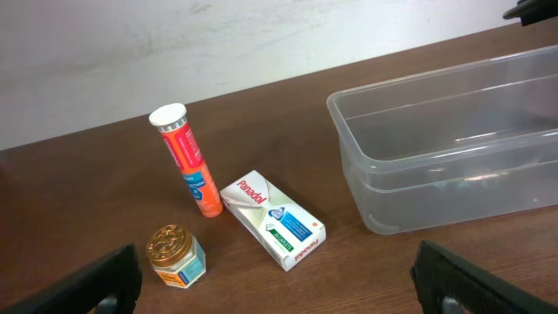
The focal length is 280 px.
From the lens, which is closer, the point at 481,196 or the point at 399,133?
the point at 481,196

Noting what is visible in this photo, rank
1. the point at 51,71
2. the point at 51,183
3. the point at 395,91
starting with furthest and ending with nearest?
the point at 51,71 → the point at 51,183 → the point at 395,91

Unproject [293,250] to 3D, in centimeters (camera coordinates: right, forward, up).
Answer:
(1.2, 25.3, -8.3)

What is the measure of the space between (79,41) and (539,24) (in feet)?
3.046

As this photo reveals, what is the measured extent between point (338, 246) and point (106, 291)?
0.744 feet

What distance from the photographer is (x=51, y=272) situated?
310mm

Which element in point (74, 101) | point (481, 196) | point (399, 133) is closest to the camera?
point (481, 196)

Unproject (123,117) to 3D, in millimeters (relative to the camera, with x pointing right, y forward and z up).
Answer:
(-346, 623, 90)

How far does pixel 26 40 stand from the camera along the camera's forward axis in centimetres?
51.0

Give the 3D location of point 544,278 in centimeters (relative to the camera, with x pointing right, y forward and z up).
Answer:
(20.5, 21.8, -9.4)

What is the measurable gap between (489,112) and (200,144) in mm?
401

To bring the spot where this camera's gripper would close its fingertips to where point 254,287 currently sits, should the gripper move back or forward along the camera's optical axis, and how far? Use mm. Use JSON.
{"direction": "forward", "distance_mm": 160}

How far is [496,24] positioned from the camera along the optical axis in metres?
0.626

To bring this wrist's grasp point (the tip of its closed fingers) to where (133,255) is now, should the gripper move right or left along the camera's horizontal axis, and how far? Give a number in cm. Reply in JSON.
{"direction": "left", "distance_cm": 4.7}

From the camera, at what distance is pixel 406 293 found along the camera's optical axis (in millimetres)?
228

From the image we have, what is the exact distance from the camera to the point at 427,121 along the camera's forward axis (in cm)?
33.1

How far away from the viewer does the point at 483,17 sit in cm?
61.1

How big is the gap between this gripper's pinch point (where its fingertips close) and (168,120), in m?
0.197

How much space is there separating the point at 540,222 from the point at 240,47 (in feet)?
1.749

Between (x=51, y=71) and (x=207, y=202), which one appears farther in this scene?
(x=51, y=71)

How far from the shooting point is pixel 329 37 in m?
0.588

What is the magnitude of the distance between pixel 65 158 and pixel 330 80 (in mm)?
515

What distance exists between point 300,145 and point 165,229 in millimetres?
221

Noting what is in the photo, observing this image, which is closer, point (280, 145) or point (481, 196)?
point (481, 196)

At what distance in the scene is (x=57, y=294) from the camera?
0.063m

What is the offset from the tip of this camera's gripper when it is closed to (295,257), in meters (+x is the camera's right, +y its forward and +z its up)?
(0.015, 0.159, -0.056)

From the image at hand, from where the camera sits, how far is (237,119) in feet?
1.663
